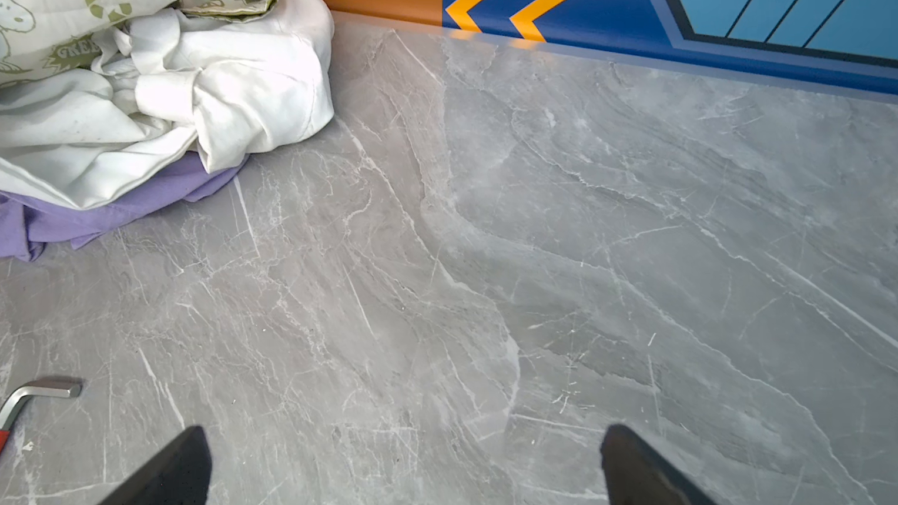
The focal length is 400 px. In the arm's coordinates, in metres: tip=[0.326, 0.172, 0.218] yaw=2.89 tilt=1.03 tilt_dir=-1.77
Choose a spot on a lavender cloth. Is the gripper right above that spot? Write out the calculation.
Lavender cloth: at (16, 224)
Where the gripper would land: (428, 470)
Offset right in the picture ≈ -0.363 m
Offset up in the picture ≈ 0.182 m
Picture right, in the arm's axes = (cos(yaw), sin(yaw)) = (cos(2.89), sin(2.89)) = (-0.969, 0.249)
Picture up, in the arm's axes = (-sin(yaw), cos(yaw)) = (-0.249, -0.969)
Move = offset right * picture right + offset up * picture up = -0.363 * (-0.969, 0.249) + 0.182 * (-0.249, -0.969) = (0.306, -0.267) m
Target = tip + move = (0.326, 0.172) + (0.306, -0.267) = (0.632, -0.095) m
Distance to move = sqrt(0.306^2 + (-0.267)^2) = 0.406 m
Lined up (within 0.02 m)? 0.406 >= 0.02, so no
